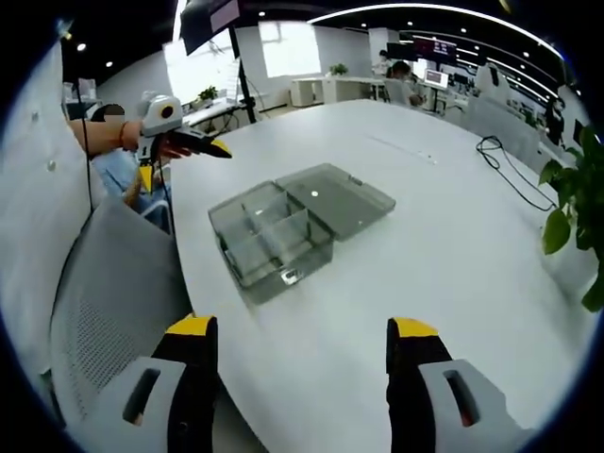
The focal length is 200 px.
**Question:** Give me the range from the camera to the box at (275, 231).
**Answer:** 23.7 centimetres

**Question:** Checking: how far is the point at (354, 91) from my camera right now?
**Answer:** 323.0 centimetres

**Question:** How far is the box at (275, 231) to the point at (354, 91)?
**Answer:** 426.7 centimetres

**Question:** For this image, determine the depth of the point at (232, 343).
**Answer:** 18.7 centimetres

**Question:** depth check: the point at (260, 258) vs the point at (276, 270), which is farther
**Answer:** the point at (260, 258)

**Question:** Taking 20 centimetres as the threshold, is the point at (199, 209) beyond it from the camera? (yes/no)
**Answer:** yes

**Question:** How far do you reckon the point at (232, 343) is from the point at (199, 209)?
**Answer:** 28.7 centimetres

